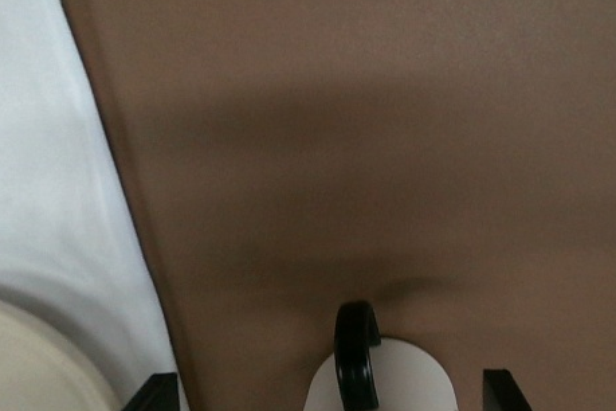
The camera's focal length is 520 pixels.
Query: Camera-to-gray plate at pixel (x=0, y=392) range?
A) 32 centimeters
B) 223 centimeters
C) 61 centimeters
D) 116 centimeters
Result: A
Query: According to the camera on the gripper, do we move up or down to point at the gray plate at pixel (x=0, y=392)?
A) down
B) up
Result: A
Query: What is the lateral distance, with direction, from the gripper tips to the gray plate at pixel (x=0, y=392)?
A) 21 centimeters left
B) 21 centimeters right
Result: A
